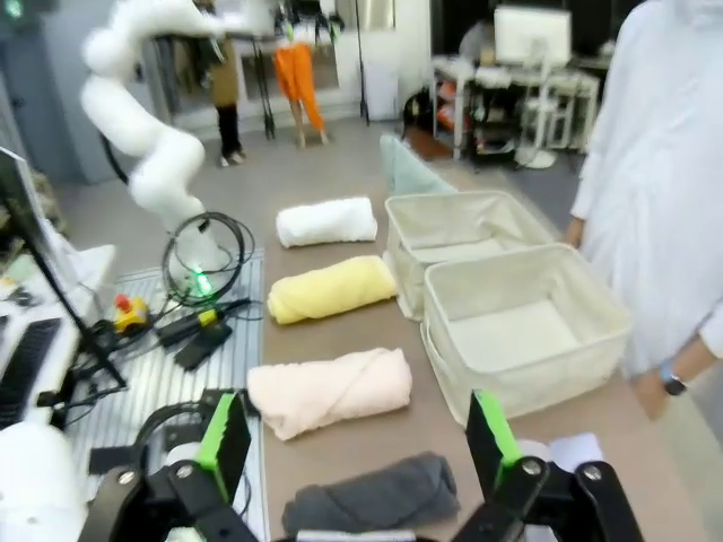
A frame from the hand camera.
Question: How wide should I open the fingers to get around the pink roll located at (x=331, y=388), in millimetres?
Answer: about 90 millimetres

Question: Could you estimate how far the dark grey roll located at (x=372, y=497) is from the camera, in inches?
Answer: about 16.7 inches

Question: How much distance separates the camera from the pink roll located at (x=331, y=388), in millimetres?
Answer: about 548 millimetres

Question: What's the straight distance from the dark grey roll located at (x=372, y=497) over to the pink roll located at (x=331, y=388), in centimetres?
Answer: about 16.8 centimetres

